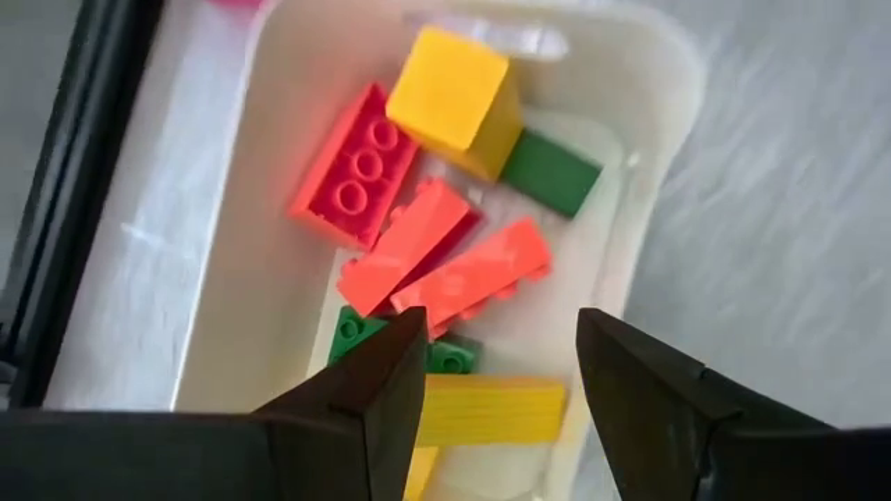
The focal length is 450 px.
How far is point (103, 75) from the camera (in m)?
0.246
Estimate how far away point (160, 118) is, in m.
0.256
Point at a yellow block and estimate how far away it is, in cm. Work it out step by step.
Location: (483, 409)
Opposite edges: (490, 376), (490, 443)
Apparent size = 443 - 376 = 67 px
Actual size ≈ 2.8 cm
Depth = focal length × actual size / apparent size = 450 × 2.8 / 67 = 18.8 cm
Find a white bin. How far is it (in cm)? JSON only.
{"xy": [610, 89], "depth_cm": 17.0}
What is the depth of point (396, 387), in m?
0.076
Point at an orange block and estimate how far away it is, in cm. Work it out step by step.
Location: (481, 276)
Opposite edges: (460, 256), (485, 300)
Apparent size = √((485 - 460)² + (300 - 256)²) = 51 px
Actual size ≈ 1.9 cm
Depth = focal length × actual size / apparent size = 450 × 1.9 / 51 = 16.8 cm
